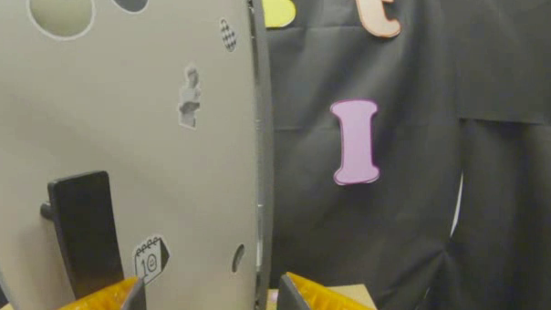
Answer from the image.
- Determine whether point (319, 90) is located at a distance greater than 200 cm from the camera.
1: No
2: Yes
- 1: No
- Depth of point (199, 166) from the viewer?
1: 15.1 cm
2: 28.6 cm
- 2: 28.6 cm
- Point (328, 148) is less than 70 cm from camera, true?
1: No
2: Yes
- 1: No
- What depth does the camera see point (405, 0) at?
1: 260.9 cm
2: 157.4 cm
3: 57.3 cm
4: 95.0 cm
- 4: 95.0 cm
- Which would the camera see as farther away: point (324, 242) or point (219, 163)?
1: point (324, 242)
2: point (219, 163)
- 1: point (324, 242)
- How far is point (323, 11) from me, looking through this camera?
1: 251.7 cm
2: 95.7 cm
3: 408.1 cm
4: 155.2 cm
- 2: 95.7 cm
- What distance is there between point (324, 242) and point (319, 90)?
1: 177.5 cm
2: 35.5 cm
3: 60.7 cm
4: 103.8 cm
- 3: 60.7 cm
